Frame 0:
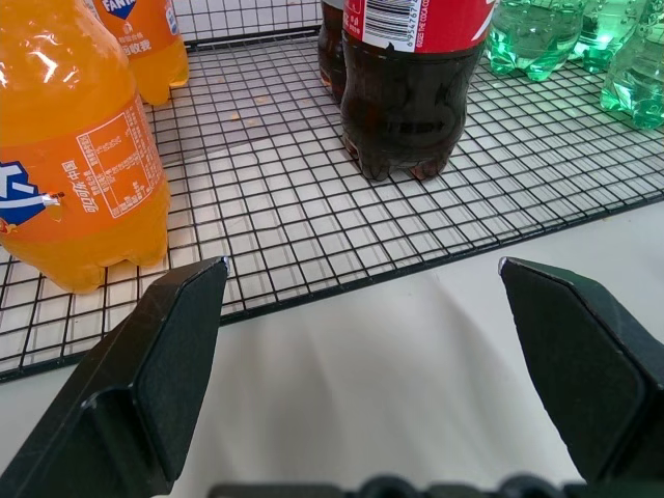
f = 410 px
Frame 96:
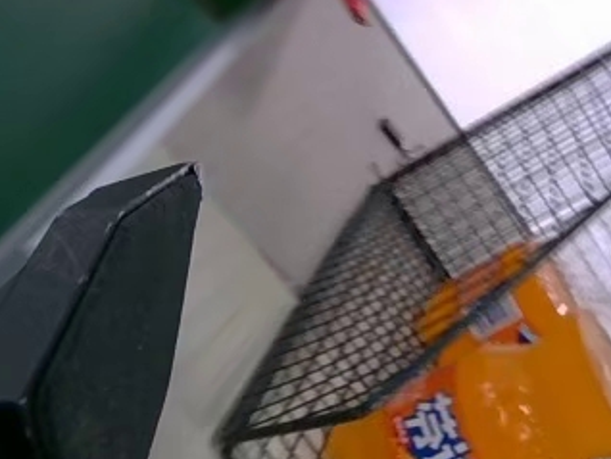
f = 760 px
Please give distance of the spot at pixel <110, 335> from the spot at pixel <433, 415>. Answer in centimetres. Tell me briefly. Straight line: 22.4 cm.
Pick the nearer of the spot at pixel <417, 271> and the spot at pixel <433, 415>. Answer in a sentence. It looks like the spot at pixel <433, 415> is nearer.
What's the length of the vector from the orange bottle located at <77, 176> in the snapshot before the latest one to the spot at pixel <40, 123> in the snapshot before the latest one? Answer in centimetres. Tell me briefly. About 2.0 cm, straight-line.
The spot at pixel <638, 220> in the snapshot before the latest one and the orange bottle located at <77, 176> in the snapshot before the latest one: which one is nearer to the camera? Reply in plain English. The orange bottle located at <77, 176> in the snapshot before the latest one.
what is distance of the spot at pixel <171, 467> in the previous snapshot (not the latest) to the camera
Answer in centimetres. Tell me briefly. Roughly 6.9 cm.
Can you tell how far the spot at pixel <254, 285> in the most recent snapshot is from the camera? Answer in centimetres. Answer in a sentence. The depth is 34.2 cm.
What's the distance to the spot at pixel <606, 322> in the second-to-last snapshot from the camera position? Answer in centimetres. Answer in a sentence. The spot at pixel <606, 322> in the second-to-last snapshot sits about 6.9 cm away.
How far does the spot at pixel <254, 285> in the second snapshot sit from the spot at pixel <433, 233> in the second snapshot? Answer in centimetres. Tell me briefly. Estimated: 17.4 cm.
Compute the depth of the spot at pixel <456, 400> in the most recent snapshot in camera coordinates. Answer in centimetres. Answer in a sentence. I'd say 28.0 cm.
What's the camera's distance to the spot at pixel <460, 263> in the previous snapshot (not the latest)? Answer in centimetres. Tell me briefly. 19.5 cm, roughly.
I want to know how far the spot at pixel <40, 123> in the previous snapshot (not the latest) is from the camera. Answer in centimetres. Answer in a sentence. It's roughly 12.2 cm from the lens.
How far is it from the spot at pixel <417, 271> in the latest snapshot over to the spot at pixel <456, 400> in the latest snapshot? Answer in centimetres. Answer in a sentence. I'd say 18.2 cm.
